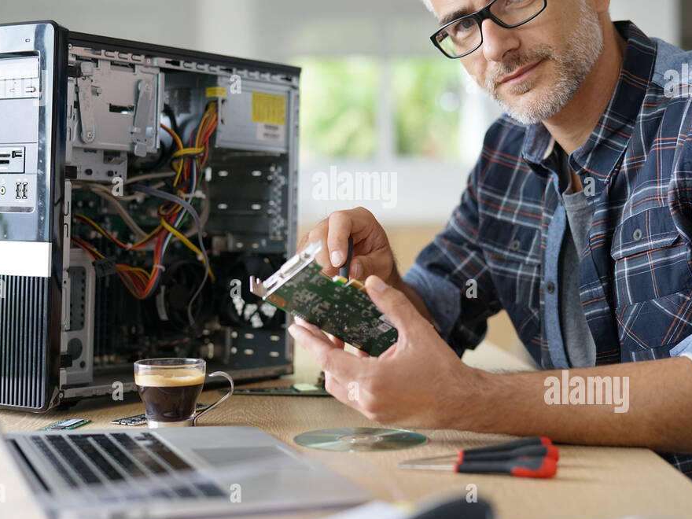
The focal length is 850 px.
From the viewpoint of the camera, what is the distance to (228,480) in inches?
30.2

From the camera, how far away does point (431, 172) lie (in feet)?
21.6

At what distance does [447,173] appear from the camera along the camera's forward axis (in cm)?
661

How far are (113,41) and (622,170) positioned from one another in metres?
0.75

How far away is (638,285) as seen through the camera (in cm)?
121

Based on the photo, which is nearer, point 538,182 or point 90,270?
point 90,270

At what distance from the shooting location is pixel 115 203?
3.95 feet

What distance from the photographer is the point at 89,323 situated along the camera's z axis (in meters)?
1.15

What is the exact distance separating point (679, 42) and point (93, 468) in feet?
16.7

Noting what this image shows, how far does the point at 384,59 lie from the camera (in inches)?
257

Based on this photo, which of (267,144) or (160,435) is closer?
(160,435)

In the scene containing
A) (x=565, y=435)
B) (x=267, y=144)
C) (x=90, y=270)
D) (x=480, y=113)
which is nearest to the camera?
(x=565, y=435)

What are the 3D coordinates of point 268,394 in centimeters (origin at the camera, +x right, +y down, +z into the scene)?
(-12, 20, 128)

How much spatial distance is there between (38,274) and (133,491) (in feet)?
1.51

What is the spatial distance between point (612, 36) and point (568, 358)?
1.78 feet

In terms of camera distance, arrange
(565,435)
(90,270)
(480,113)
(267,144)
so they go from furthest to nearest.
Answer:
(480,113)
(267,144)
(90,270)
(565,435)

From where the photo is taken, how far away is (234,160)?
1.40 metres

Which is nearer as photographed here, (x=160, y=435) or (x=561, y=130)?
(x=160, y=435)

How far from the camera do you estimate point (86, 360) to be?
1.15 m

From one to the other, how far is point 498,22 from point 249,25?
5305 mm

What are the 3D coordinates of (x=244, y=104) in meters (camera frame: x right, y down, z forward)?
(-0.16, -0.25, 1.36)

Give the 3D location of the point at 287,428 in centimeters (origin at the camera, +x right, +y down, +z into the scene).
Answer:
(-7, 21, 106)

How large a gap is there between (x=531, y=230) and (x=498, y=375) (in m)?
0.60
